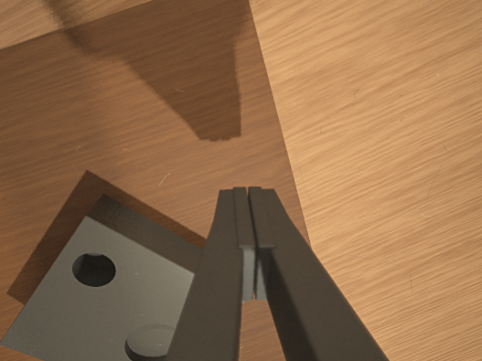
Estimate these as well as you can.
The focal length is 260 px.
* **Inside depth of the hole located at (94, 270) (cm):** 1.7
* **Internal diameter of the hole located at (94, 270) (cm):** 2.4
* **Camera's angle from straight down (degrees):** 24
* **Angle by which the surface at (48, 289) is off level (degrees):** 0
